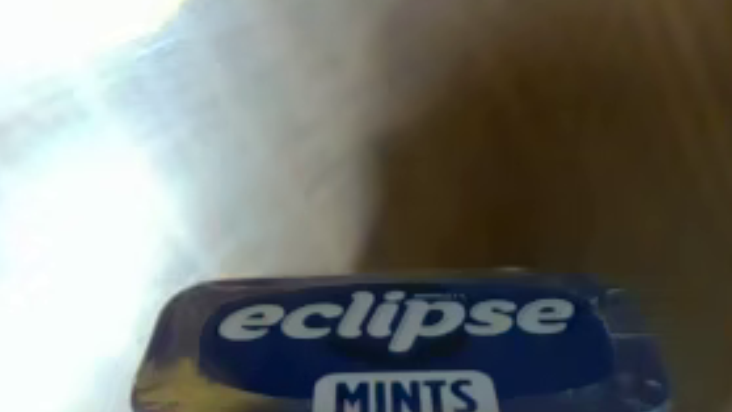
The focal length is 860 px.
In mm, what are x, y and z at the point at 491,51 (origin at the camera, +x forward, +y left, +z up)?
(89, -13, 16)

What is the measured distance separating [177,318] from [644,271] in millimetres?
56

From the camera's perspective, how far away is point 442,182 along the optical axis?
0.315 ft

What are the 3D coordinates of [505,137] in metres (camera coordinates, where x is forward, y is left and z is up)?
(0.093, -0.015, 0.007)

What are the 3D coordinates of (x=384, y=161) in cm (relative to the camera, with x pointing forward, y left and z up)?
(9.5, -0.2, 0.5)

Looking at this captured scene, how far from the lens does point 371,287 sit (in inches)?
2.84

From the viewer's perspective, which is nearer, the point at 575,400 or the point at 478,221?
the point at 575,400

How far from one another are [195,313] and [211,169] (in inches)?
1.18

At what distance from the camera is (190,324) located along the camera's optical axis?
2.74 inches

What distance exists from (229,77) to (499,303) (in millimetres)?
41

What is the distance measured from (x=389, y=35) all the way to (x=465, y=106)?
0.036ft

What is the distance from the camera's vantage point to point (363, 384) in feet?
0.20

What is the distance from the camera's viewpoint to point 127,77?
9.4 cm

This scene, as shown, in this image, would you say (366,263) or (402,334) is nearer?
(402,334)

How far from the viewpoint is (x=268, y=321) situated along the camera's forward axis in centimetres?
6.9

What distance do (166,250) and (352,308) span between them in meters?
0.04

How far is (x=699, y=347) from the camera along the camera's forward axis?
0.336ft

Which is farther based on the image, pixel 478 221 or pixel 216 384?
pixel 478 221

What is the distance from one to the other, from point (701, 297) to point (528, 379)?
0.156ft

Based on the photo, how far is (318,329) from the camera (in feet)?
0.22

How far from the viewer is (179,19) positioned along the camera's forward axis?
0.09 m
